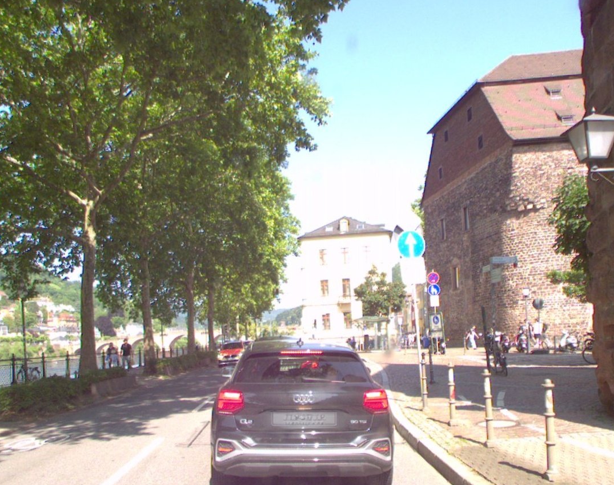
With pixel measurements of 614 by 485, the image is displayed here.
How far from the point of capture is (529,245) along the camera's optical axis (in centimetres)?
4007

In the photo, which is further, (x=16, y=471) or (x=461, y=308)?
(x=461, y=308)

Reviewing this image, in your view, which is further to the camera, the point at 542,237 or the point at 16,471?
the point at 542,237

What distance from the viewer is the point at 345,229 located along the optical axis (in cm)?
7064

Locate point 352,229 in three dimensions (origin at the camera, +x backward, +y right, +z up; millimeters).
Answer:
(-70995, 5415, 1335)

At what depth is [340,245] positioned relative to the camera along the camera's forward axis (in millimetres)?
70008

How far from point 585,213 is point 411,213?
3523 mm

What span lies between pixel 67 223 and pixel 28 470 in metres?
18.2

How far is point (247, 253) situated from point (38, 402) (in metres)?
25.3

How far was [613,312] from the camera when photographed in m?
7.35

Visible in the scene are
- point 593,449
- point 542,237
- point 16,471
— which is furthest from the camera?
point 542,237

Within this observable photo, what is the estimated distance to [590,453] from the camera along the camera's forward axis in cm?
568

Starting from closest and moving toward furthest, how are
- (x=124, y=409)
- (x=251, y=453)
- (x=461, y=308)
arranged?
(x=251, y=453), (x=124, y=409), (x=461, y=308)

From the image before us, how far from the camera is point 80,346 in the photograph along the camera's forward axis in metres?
18.5

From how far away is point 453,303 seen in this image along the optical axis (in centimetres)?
4980

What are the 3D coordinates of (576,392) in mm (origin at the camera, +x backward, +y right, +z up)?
(-10690, 5190, -2901)

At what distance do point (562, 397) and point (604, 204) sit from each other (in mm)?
3895

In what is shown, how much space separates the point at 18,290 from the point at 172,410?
607 inches

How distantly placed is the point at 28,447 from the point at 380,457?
6.31 metres

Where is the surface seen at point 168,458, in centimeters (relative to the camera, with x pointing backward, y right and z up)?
(-674, -181, -276)

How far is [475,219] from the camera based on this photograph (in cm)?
4624

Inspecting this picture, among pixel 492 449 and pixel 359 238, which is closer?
pixel 492 449

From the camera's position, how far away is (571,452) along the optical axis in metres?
5.74
